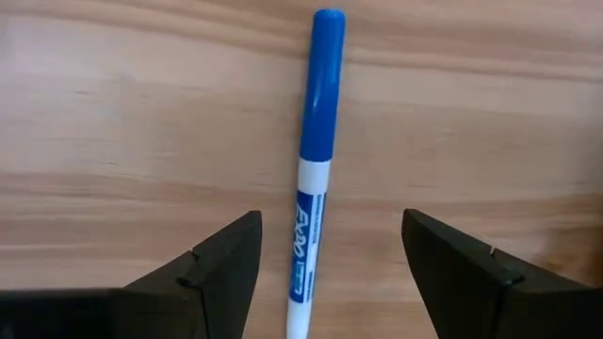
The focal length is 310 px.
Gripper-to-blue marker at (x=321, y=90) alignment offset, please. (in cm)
Left: 0.5 centimetres and up: 4.4 centimetres.
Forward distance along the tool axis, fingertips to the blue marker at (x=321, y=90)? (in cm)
1.0 centimetres.
